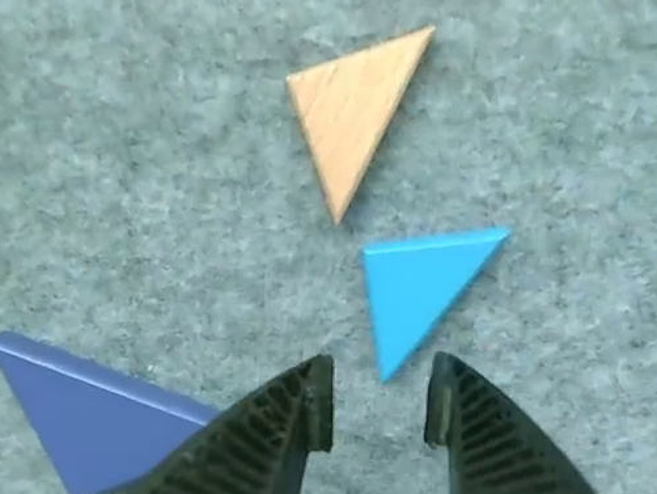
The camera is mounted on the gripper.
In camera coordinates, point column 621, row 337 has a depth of 14.1cm.
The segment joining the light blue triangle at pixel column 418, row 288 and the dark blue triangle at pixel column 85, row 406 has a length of 8.6cm.
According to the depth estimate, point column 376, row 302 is 13.8cm from the camera.
